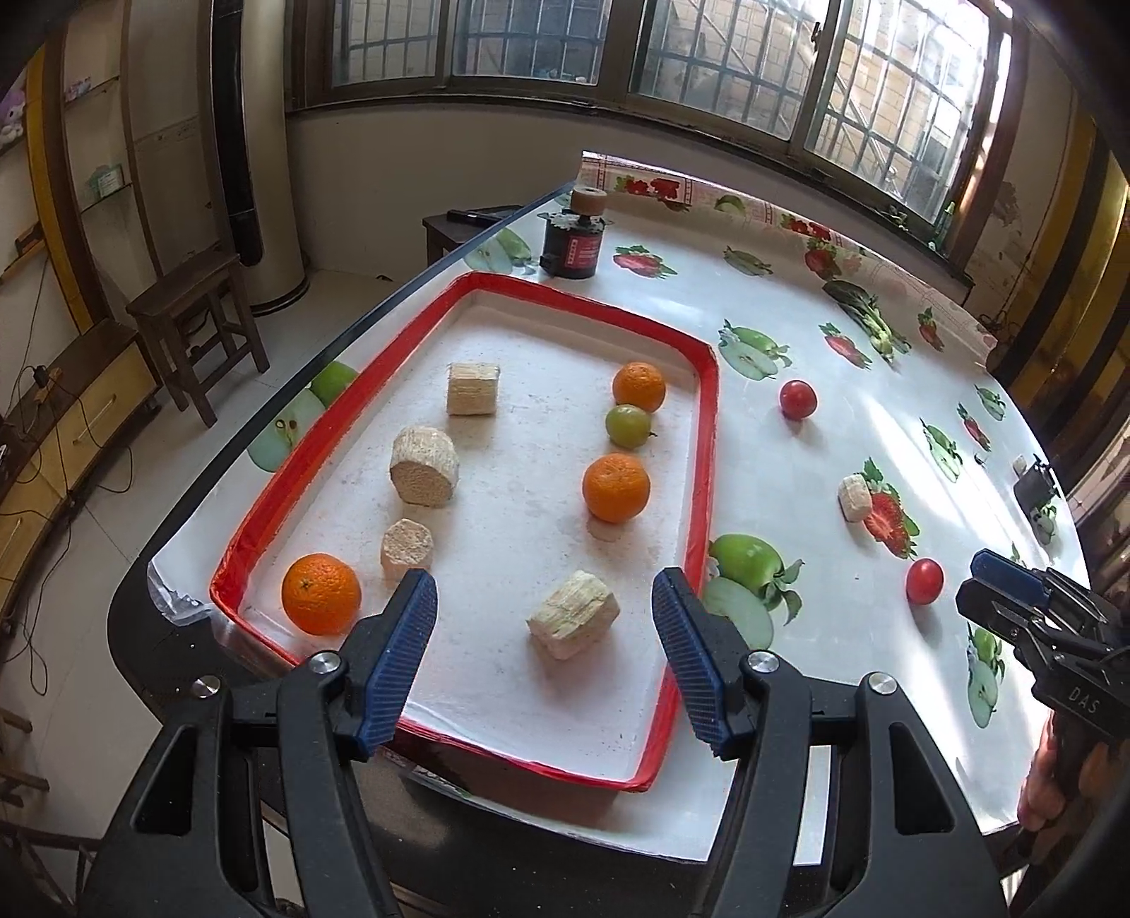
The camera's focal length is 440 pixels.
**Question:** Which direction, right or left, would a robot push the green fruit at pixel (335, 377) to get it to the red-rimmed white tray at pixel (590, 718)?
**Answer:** right

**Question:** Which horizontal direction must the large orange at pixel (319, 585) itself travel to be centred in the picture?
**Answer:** right

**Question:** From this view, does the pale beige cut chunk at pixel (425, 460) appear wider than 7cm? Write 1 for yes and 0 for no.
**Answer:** 0

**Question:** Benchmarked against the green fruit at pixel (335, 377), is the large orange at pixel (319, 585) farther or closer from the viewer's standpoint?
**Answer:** closer

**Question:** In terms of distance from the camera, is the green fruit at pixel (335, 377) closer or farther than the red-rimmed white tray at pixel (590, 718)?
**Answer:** farther

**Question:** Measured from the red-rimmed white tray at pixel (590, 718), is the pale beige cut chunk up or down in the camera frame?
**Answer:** up

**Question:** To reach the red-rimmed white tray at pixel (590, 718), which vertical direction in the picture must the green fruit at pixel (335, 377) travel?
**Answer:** down

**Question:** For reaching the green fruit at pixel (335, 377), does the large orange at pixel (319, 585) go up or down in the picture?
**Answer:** up

